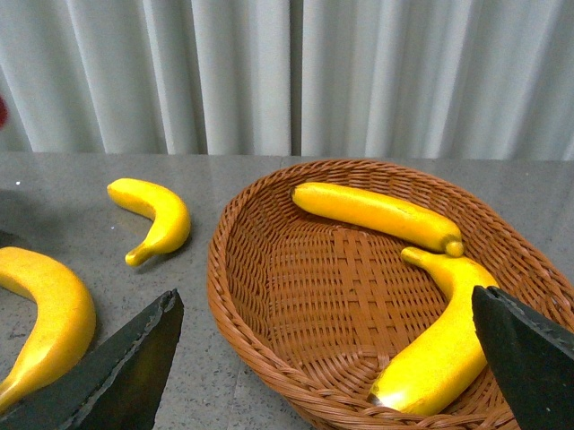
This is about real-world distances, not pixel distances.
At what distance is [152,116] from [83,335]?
505 millimetres

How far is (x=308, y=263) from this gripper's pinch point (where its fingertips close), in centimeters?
24.9

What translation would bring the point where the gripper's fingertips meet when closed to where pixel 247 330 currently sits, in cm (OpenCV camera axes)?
(-3.0, 4.1, 10.4)

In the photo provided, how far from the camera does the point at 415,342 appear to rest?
0.231m

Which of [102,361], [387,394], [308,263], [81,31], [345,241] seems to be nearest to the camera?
[102,361]

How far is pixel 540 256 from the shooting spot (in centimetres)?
27.1

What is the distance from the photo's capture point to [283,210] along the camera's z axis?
1.311 feet

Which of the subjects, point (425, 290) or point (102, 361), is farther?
point (425, 290)

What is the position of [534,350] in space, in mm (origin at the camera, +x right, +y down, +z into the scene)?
(55, 29, 78)

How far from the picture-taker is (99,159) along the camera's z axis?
631 millimetres

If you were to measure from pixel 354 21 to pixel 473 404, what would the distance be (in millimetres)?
554

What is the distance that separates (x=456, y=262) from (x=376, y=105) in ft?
1.272

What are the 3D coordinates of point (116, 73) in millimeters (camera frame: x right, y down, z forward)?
(-292, -249, 605)

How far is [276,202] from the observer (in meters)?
0.394

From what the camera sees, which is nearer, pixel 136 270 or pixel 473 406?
pixel 473 406

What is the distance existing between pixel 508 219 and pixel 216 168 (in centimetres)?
42.9

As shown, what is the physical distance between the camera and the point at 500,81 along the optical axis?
0.595 meters

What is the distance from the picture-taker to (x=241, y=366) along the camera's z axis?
26.2 centimetres

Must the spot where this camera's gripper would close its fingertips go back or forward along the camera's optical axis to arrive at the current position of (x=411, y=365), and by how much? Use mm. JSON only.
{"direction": "forward", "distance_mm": 109}

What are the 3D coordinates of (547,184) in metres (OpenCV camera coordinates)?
(0.394, -0.052, 0.536)

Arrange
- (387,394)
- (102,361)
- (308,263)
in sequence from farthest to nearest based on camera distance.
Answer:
(308,263) → (387,394) → (102,361)

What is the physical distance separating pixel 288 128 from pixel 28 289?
461mm

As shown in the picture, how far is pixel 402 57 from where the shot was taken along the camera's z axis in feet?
1.874

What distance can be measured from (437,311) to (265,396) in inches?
6.09

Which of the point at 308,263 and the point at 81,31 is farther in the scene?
the point at 81,31

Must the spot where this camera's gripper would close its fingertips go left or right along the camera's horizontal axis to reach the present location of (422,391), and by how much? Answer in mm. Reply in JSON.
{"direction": "right", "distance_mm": 67}

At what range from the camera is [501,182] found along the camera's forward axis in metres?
0.547
